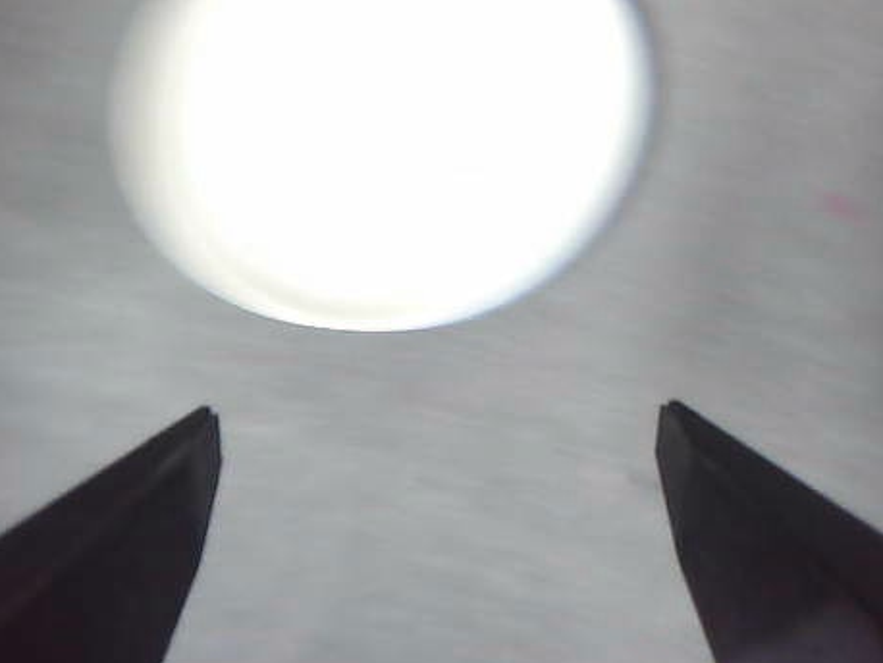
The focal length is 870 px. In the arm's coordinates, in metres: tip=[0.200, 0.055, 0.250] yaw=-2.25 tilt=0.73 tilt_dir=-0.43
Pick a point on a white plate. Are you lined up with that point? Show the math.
White plate: at (386, 103)
Spot straight below the gripper: (558, 490)
Offset right in the image ≈ -0.069 m
Offset up in the image ≈ 0.164 m
Image right, in the arm's axes = (cos(yaw), sin(yaw)) = (cos(-2.25), sin(-2.25)) = (-0.628, -0.778)
Image up, in the arm's axes = (-sin(yaw), cos(yaw)) = (0.778, -0.628)
Move = offset right × image right + offset up × image up = -0.069 × (-0.628, -0.778) + 0.164 × (0.778, -0.628) = (0.171, -0.049) m
New position = tip + move = (0.200, 0.055) + (0.171, -0.049) = (0.371, 0.006) m
Length of the move = √(0.171² + (-0.049)²) = 0.178 m
Lined up (within 0.02 m)? 0.178 ≥ 0.02, so no
